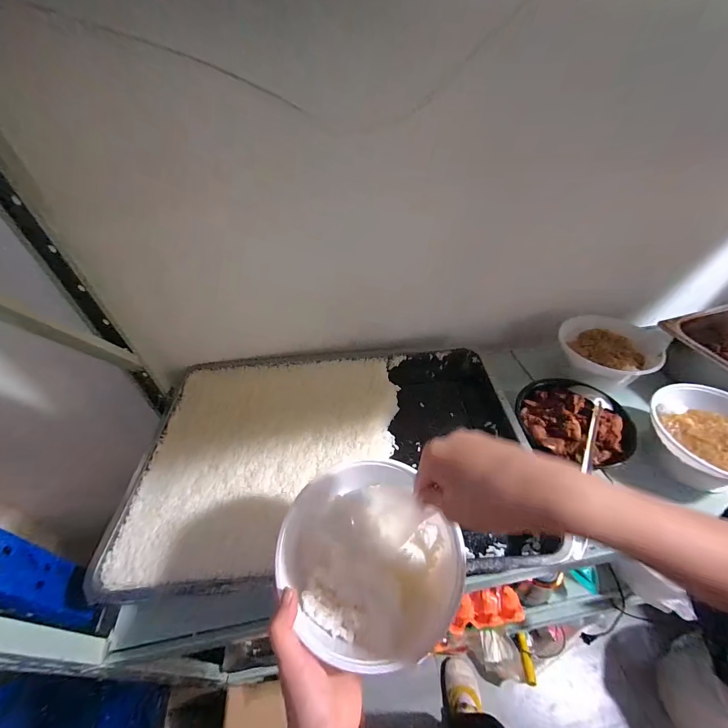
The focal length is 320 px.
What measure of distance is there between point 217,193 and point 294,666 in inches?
24.66

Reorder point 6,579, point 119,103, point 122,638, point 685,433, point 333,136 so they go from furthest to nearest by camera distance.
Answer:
1. point 333,136
2. point 685,433
3. point 119,103
4. point 122,638
5. point 6,579

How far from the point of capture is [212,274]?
587 millimetres

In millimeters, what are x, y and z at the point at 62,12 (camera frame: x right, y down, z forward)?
(-322, -374, 345)

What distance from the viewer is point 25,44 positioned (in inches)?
13.23

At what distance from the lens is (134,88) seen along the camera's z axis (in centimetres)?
42.3

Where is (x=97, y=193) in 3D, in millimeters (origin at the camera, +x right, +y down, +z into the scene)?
(-363, -232, 441)

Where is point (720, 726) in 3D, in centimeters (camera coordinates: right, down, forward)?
(94.3, 95.9, 85.7)

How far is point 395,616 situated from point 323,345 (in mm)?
505

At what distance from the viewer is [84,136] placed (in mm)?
412

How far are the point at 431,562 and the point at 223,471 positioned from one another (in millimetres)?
329

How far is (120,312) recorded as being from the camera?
0.503 meters

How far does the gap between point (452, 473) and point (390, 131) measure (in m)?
0.621

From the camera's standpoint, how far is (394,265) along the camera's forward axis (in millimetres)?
686

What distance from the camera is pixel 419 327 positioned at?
28.97 inches

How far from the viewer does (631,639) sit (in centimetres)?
108.5

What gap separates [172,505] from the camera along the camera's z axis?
45.6 cm

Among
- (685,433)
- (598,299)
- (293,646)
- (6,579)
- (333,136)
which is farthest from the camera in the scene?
(598,299)

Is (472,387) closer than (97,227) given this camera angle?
No

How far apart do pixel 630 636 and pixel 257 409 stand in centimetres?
145.9

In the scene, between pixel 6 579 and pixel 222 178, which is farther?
pixel 222 178

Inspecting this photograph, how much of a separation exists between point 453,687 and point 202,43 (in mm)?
1702
